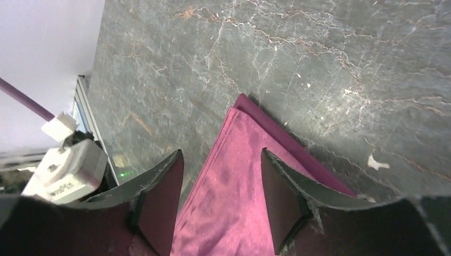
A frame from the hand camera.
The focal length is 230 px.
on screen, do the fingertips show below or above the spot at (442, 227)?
Above
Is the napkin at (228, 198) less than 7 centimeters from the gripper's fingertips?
No
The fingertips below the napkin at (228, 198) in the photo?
No
